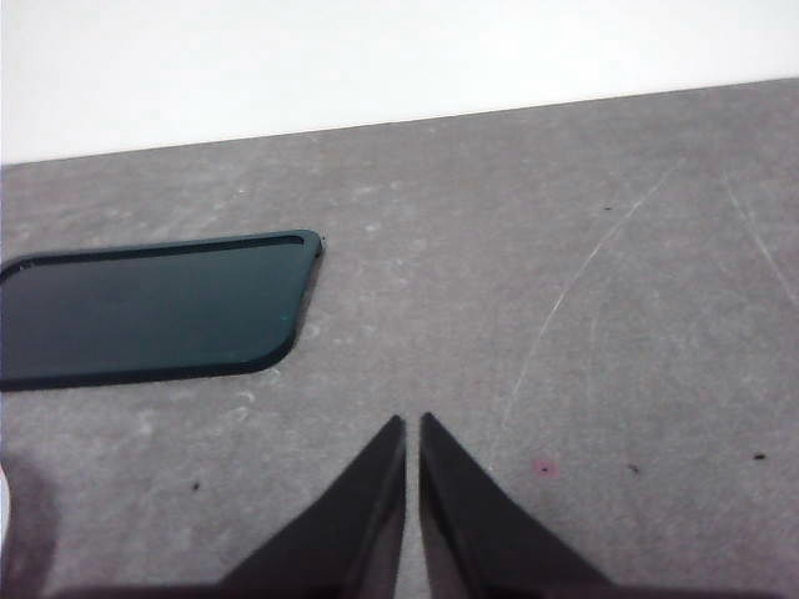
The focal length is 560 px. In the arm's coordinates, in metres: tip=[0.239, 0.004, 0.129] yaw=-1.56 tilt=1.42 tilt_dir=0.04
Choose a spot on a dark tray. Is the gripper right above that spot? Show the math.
Dark tray: pixel (150, 306)
Going straight down, the gripper lands: below the image
Offset right in the image: about -0.196 m
Offset up in the image: about 0.247 m
Image right, in the arm's axes = (cos(yaw), sin(yaw)) = (cos(-1.56), sin(-1.56)) = (0.011, -1.000)
Image up, in the arm's axes = (-sin(yaw), cos(yaw)) = (1.000, 0.011)
Move = offset right * image right + offset up * image up = -0.196 * (0.011, -1.000) + 0.247 * (1.000, 0.011) = (0.245, 0.199) m
Target = tip + move = (0.239, 0.004) + (0.245, 0.199) = (0.484, 0.203) m
Distance to move = sqrt(0.245^2 + 0.199^2) = 0.316 m
Lined up (within 0.02 m)? 0.316 >= 0.02, so no
